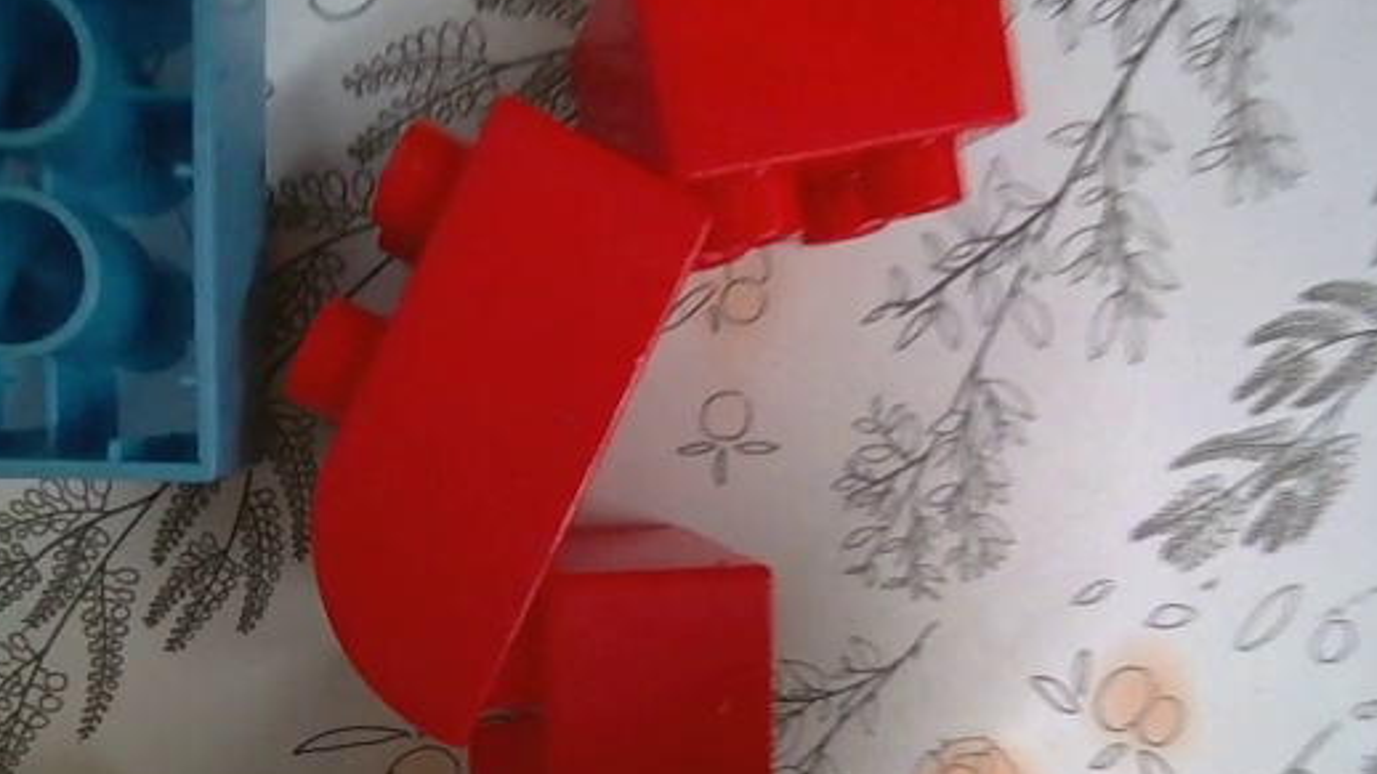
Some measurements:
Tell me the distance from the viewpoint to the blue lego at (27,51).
8.3 cm.
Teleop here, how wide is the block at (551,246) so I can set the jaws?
2.4 cm.
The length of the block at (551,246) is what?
4.3 cm.
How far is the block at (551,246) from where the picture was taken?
7.9 cm.
